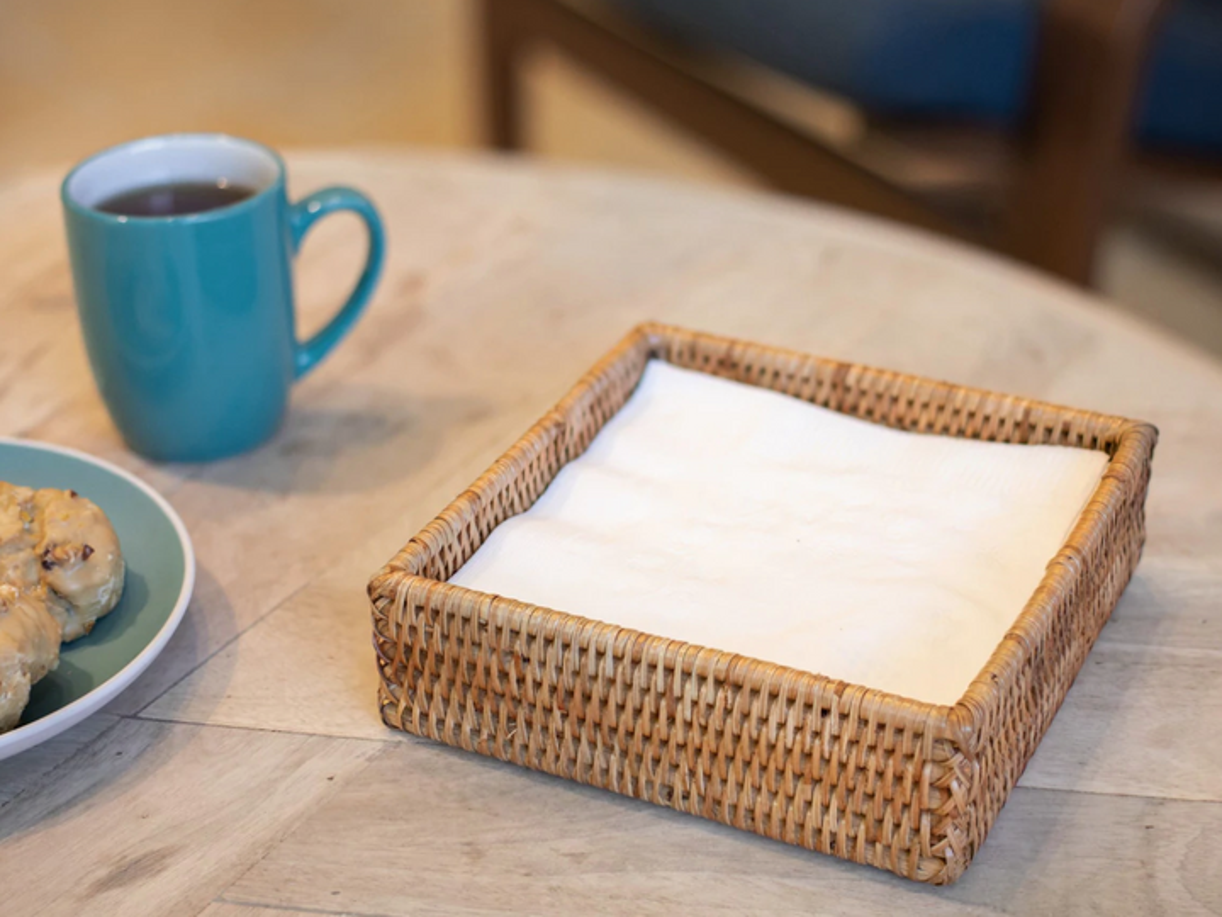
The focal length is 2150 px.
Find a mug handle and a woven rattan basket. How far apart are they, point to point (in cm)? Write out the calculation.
Mug handle: at (367, 275), depth ~ 78.5 cm
Woven rattan basket: at (730, 698), depth ~ 58.1 cm
Gap across the image ~ 17.9 cm
Depth gap = 78.5 - 58.1 = 20.4 cm
Straight-line distance = sqrt(gap across the image**2 + depth gap**2) = sqrt(17.9**2 + 20.4**2) = 27.1 cm
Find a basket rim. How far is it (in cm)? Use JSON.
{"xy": [776, 675], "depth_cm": 57.4}
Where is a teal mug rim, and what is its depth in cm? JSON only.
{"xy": [177, 218], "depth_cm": 70.5}
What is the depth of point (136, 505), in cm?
69.8
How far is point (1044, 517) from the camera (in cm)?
65.0
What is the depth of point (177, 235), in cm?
70.7
